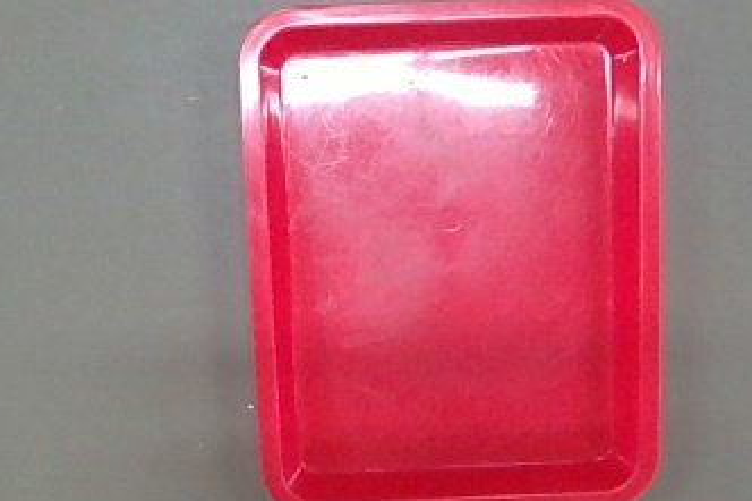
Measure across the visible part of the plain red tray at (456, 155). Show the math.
Actual span ≈ 26.1 cm
Edges: (252, 266), (657, 250)
Span in the image = √((657 - 252)² + (266 - 250)²) = 405 px
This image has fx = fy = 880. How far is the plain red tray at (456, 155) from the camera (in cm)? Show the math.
Distance from the camera = focal length · actual span / span in the image = 880 · 26.1 / 405 = 56.7 cm
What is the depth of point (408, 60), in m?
0.573
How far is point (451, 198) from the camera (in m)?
0.586
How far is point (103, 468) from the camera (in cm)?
61.1
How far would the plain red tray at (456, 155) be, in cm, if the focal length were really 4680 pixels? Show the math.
Distance from the camera = focal length · actual span / span in the image = 4680 · 26.1 / 405 = 301.6 cm
